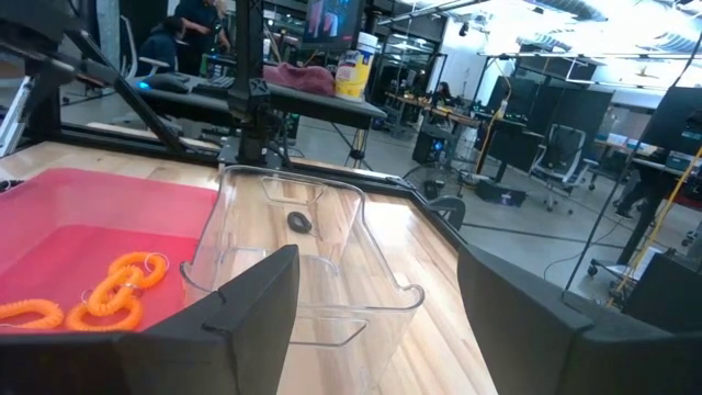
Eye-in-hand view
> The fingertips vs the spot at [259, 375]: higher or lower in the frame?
The fingertips are higher in the frame.
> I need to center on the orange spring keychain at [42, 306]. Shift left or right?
Left for the orange spring keychain at [42, 306].
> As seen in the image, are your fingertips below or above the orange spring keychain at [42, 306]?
In the image, the fingertips are above the orange spring keychain at [42, 306].
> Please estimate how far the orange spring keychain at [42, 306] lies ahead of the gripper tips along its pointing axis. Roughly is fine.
I'd say 5 in.
